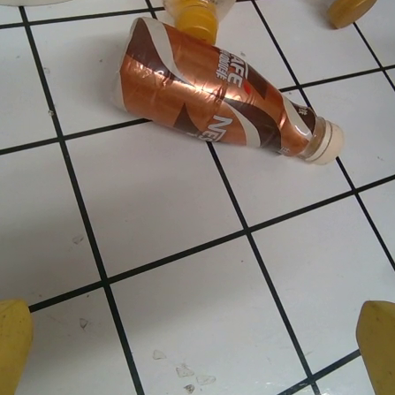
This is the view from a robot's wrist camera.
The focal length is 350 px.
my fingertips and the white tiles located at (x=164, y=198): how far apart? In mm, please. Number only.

147

